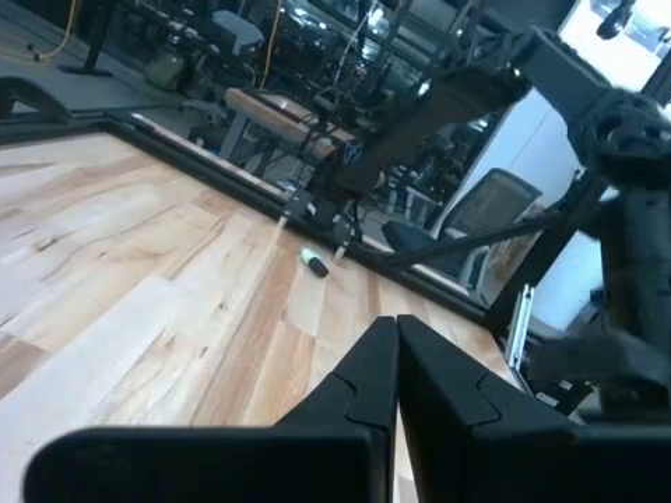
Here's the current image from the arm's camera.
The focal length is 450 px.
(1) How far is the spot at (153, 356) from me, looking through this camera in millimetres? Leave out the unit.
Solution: 345
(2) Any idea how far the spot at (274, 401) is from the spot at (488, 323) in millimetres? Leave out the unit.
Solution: 532
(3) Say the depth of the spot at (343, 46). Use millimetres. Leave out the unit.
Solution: 3513
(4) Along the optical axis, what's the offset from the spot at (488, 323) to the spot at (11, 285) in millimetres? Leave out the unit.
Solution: -450
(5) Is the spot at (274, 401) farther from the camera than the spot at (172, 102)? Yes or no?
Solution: No.
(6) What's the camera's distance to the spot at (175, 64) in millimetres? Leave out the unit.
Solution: 4246
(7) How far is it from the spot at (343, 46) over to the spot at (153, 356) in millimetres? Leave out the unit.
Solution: 3584
